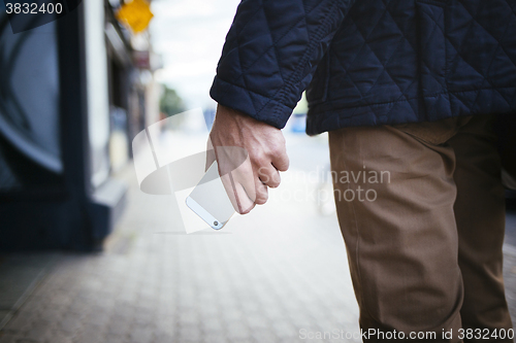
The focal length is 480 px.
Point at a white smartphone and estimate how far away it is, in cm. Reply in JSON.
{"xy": [211, 200], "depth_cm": 66.6}
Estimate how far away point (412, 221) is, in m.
0.617
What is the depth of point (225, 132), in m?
0.623
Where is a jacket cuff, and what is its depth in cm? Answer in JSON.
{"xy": [250, 103], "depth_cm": 59.2}
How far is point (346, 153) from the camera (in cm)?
65.5
